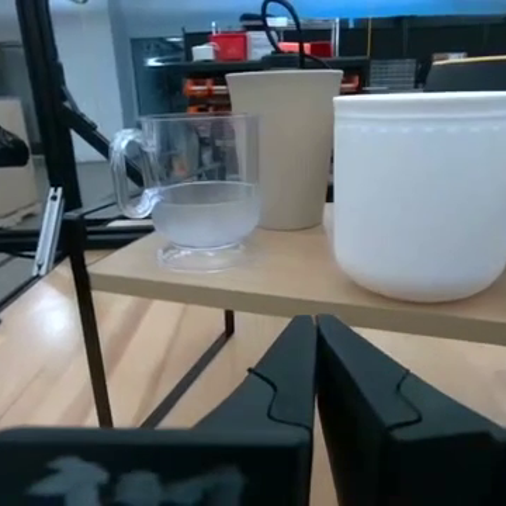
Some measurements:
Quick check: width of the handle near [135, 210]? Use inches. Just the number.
0.8
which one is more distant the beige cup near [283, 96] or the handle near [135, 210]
beige cup
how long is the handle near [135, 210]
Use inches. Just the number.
1.8
